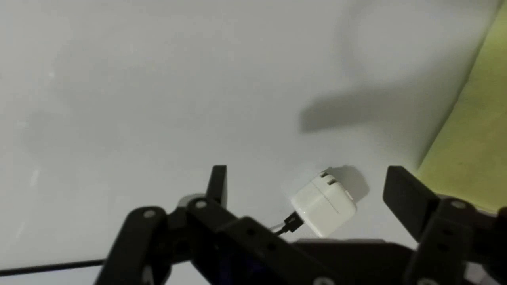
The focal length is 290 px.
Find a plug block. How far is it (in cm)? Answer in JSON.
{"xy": [324, 203], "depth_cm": 27.5}
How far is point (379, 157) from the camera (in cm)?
30.6
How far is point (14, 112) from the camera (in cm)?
18.5
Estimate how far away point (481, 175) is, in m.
0.284
